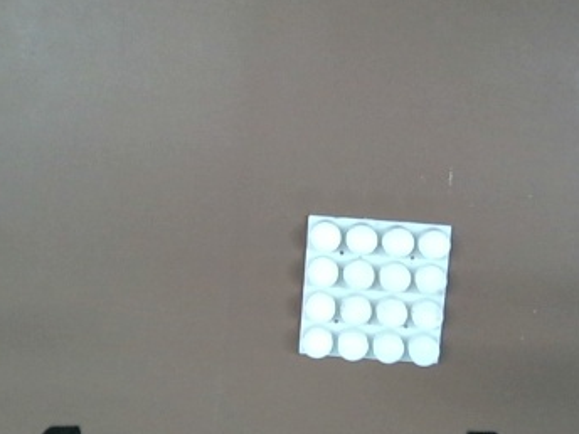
The spot at pixel (226, 7) is at a depth of 56.6 cm.
The distance from the camera to the spot at pixel (98, 19) comes out to 57.4 cm.
As the crow flies, the spot at pixel (211, 175) to the spot at pixel (157, 360) is 17.9 cm.
From the viewpoint of this photo, the spot at pixel (386, 354) is 58.3 cm away.
The z-distance from the camera to the spot at pixel (157, 360) is 60.9 cm.
The depth at the spot at pixel (152, 110) is 58.1 cm.
In camera coordinates, the spot at pixel (517, 165) has a depth of 56.7 cm.
The spot at pixel (211, 175) appears at a camera distance of 58.5 cm.
